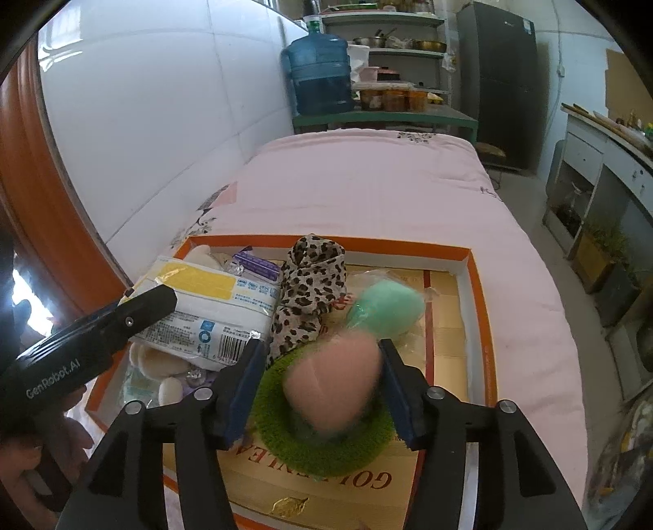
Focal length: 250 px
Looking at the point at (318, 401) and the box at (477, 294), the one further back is the box at (477, 294).
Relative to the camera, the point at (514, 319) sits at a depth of 6.9in.
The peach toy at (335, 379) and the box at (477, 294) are 5.4in apart.
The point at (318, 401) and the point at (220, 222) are 12.5in apart.
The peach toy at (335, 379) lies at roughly 3.9in from the camera.
